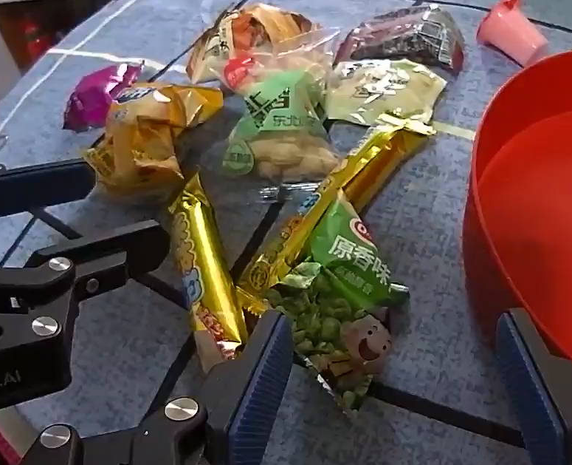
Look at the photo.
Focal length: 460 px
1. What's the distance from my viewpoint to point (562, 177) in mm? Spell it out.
Two hundred nine millimetres
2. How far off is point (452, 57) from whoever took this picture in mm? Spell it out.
Two hundred seventy-five millimetres
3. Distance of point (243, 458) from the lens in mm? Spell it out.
Seventy-nine millimetres
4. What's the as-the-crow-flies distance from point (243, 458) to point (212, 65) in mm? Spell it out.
Two hundred thirty-nine millimetres
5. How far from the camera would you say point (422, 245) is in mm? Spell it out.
Two hundred fourteen millimetres
